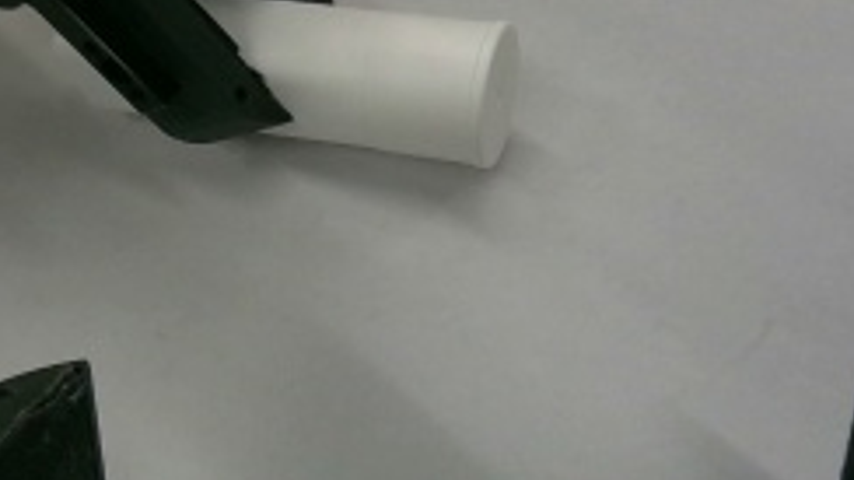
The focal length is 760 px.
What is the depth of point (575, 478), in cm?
12.0
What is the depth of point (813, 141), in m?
0.14
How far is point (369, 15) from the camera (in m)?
0.14
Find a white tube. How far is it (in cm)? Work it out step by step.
Position in the image: (397, 82)
Opposite edges: (346, 142), (359, 13)
Size in pixels = sqrt((359 - 346)^2 + (142 - 13)^2) = 130 px
Real size ≈ 2.3 cm
Depth = focal length * real size / size in pixels = 760 * 2.3 / 130 = 13.4 cm
